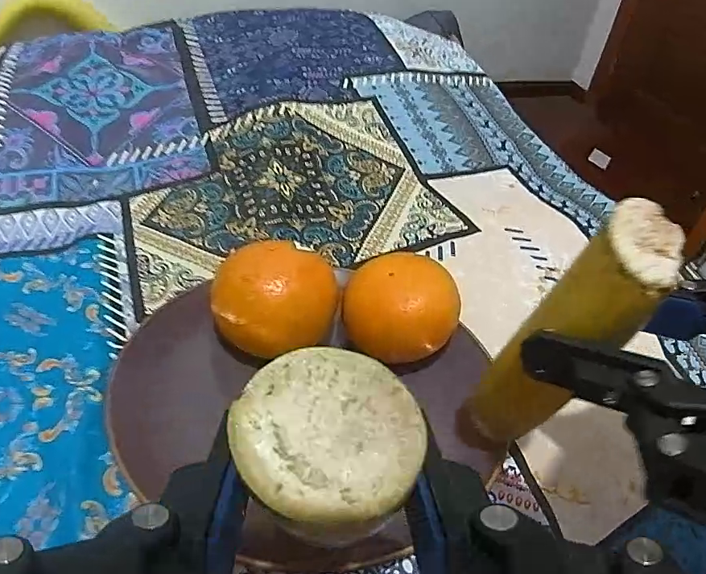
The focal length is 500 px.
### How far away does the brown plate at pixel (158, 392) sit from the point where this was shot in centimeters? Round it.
roughly 22 centimetres

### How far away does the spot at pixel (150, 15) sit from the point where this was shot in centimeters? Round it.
roughly 102 centimetres

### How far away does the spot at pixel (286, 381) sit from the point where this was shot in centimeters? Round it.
roughly 10 centimetres

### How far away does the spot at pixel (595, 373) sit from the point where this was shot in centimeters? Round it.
roughly 13 centimetres

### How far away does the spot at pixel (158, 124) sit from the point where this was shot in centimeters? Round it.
roughly 40 centimetres

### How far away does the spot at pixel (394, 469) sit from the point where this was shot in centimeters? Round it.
roughly 9 centimetres

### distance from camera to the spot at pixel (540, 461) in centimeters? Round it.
roughly 24 centimetres

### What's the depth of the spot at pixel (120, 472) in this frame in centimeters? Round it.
roughly 20 centimetres

